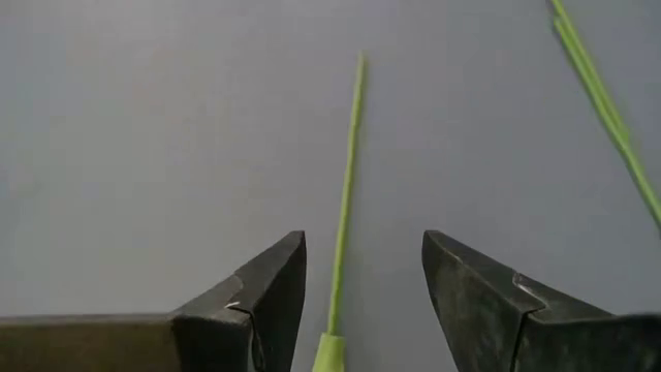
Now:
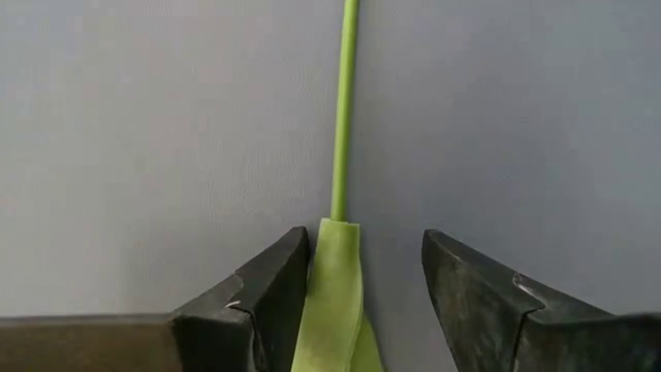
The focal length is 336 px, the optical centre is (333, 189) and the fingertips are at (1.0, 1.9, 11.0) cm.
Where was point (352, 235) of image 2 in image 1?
[339, 348]
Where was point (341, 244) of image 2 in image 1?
[331, 356]
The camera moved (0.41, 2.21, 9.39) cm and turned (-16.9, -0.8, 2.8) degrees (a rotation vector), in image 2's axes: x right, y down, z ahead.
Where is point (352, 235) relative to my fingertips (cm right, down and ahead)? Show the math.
Match in image 1: (339, 348)
Lens distortion: too large to triangulate
Depth ≈ 10.3 cm
Right of the camera = (x − centre x) × depth ÷ focal length = (352 − 333) × 10.3 ÷ 336 = 0.6 cm
Down from the camera = (y − centre y) × depth ÷ focal length = (235 − 189) × 10.3 ÷ 336 = 1.4 cm
From the fingertips = (right, down, depth) − fingertips = (0.6, 1.4, 10.3) − (1.0, 1.9, 11.0) = (-0.4, -0.5, -0.7) cm
Would closing now pinch that exact spot? yes
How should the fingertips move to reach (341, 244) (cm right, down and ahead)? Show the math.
Match in image 1: (331, 356)
Lens distortion: too large to triangulate
Depth ≈ 10.2 cm
Right of the camera = (x − centre x) × depth ÷ focal length = (341 − 333) × 10.2 ÷ 336 = 0.2 cm
Down from the camera = (y − centre y) × depth ÷ focal length = (244 − 189) × 10.2 ÷ 336 = 1.7 cm
From the fingertips = (right, down, depth) − fingertips = (0.2, 1.7, 10.2) − (1.0, 1.9, 11.0) = (-0.8, -0.2, -0.8) cm
Would closing now pinch that exact spot? yes
